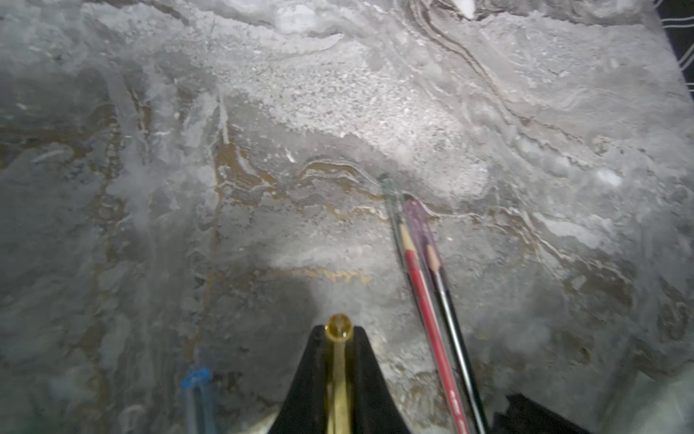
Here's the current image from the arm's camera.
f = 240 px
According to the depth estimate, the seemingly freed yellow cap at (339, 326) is 3.4in from the camera.
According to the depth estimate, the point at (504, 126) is 6.5in from the camera.
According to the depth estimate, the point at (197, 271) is 3.9in from the camera.
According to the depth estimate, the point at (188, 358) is 3.7in from the camera.
